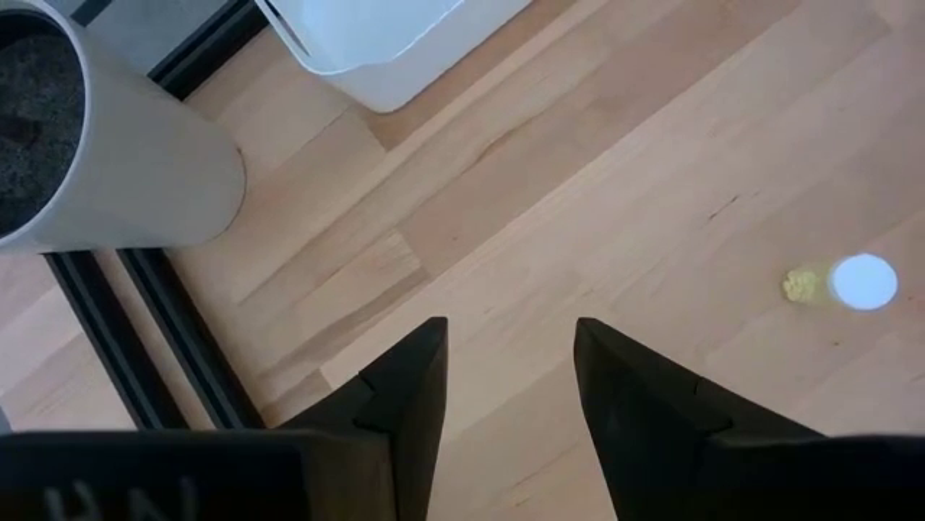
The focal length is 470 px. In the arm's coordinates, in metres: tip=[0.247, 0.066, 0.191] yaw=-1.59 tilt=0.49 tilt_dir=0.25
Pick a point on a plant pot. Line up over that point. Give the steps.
Plant pot: pixel (130, 178)
Going straight down, the gripper lands at: (527, 332)
Gap right in the picture ≈ -0.210 m
Gap up in the picture ≈ 0.083 m
Picture right, in the arm's axes = (cos(yaw), sin(yaw)) = (cos(-1.59), sin(-1.59)) = (-0.019, -1.000)
Picture up, in the arm's axes = (-sin(yaw), cos(yaw)) = (1.000, -0.019)
Move = gap right · picture right + gap up · picture up = -0.210 · (-0.019, -1.000) + 0.083 · (1.000, -0.019) = (0.087, 0.208) m
Goal = tip + move = (0.247, 0.066) + (0.087, 0.208) = (0.334, 0.274) m
Length of the move = √(0.087² + 0.208²) = 0.225 m
Already lined up (within 0.02 m)? 0.225 ≥ 0.02, so no
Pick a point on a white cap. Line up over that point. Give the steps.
White cap: pixel (862, 277)
Going straight down, the gripper lands at: (527, 332)
Gap right in the picture ≈ 0.162 m
Gap up in the picture ≈ 0.027 m
Picture right, in the arm's axes = (cos(yaw), sin(yaw)) = (cos(-1.59), sin(-1.59)) = (-0.019, -1.000)
Picture up, in the arm's axes = (-sin(yaw), cos(yaw)) = (1.000, -0.019)
Move = gap right · picture right + gap up · picture up = 0.162 · (-0.019, -1.000) + 0.027 · (1.000, -0.019) = (0.024, -0.163) m
Goal = tip + move = (0.247, 0.066) + (0.024, -0.163) = (0.271, -0.097) m
Length of the move = √(0.024² + (-0.163)²) = 0.165 m
Already lined up (within 0.02 m)? 0.165 ≥ 0.02, so no
